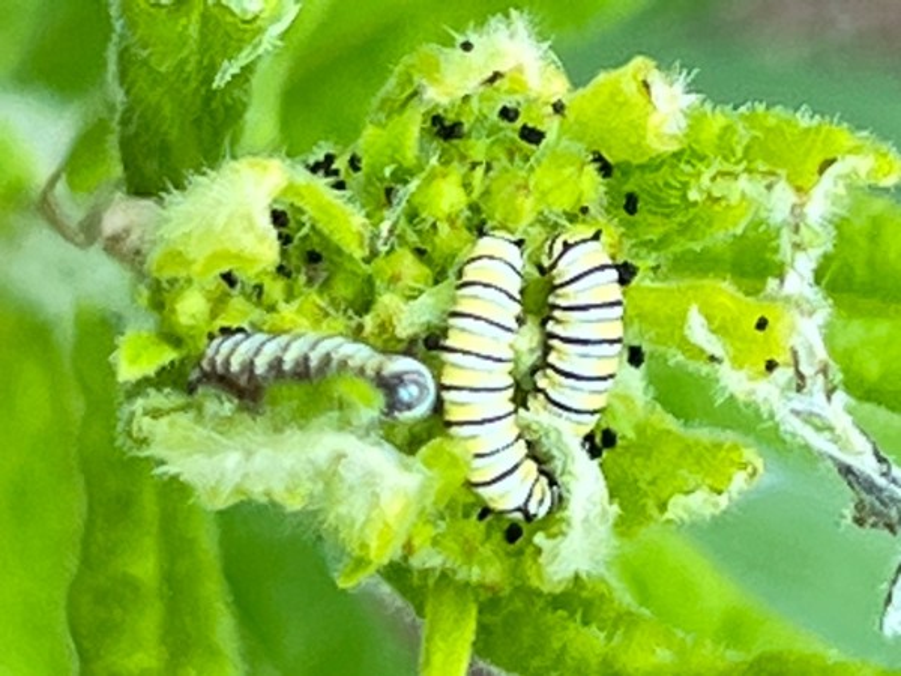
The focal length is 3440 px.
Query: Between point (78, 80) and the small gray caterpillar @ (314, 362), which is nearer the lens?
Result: small gray caterpillar @ (314, 362)
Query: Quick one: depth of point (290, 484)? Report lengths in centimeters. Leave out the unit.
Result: 14.4
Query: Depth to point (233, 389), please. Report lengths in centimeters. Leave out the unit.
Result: 15.2
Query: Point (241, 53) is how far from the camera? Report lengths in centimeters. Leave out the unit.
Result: 15.7
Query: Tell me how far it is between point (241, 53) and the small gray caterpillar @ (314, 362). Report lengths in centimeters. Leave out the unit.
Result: 1.8
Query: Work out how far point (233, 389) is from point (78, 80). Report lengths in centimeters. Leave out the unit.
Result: 3.8
